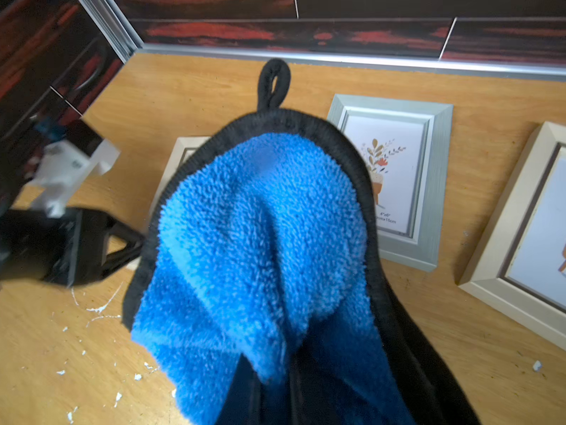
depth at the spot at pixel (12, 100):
41 centimetres
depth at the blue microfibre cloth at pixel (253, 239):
8 centimetres
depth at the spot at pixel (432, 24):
34 centimetres
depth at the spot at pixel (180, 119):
41 centimetres
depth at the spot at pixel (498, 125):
31 centimetres
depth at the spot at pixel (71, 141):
20 centimetres
